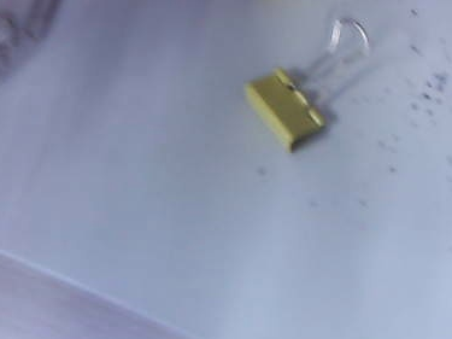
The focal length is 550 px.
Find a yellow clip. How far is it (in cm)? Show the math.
Position in the image: (286, 111)
Edges: (259, 78), (307, 136)
Size in pixels = √((307 − 259)² + (136 − 78)²) = 75 px
Real size ≈ 2.7 cm
Depth = focal length × real size ÷ size in pixels = 550 × 2.7 ÷ 75 = 19.8 cm
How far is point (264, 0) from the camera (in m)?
0.200
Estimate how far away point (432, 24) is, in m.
0.193
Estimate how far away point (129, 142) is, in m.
0.202
